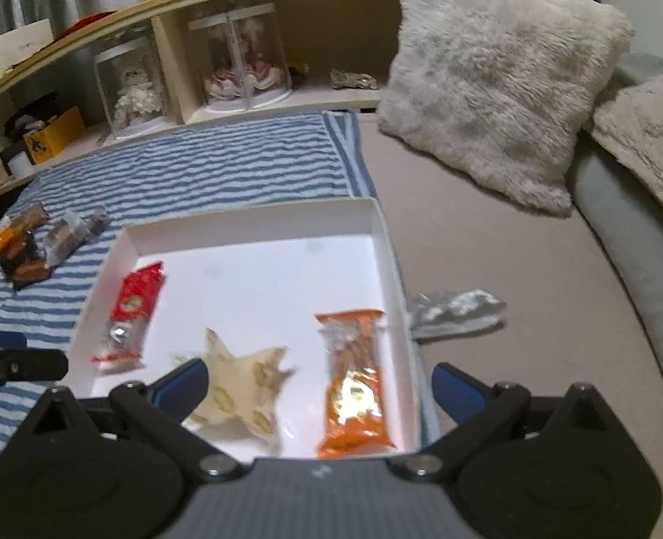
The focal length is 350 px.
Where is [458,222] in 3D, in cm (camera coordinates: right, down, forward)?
(17.1, -6.4, 44.6)

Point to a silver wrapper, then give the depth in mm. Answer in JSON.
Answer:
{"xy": [457, 312], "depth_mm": 341}

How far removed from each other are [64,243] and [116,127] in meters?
0.391

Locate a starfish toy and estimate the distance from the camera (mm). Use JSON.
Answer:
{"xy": [242, 387], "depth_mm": 249}

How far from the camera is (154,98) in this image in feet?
2.060

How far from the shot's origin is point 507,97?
0.397m

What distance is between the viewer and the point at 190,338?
0.333m

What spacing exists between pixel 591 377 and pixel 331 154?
1.549 feet

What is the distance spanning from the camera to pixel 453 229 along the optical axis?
43.6 centimetres

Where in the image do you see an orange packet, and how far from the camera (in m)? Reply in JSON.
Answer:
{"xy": [354, 387], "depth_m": 0.263}

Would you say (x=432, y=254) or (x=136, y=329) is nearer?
(x=136, y=329)

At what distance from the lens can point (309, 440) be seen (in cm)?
25.8

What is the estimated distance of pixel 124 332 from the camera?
30.5cm

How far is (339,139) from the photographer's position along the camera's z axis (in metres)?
0.551

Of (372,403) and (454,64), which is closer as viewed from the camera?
(372,403)

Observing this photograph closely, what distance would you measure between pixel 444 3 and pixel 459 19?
43mm

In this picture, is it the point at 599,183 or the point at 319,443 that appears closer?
the point at 319,443

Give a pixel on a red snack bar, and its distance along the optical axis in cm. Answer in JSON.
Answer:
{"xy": [134, 312], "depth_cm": 32.4}

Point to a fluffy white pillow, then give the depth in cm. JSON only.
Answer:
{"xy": [499, 74], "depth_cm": 38.5}

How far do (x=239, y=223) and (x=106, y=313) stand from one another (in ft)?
0.635

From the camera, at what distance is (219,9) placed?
51.3 centimetres

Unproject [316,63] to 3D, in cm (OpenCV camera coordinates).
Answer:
(-3.4, -53.5, 79.3)

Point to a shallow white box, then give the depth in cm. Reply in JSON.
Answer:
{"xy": [385, 247], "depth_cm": 34.9}
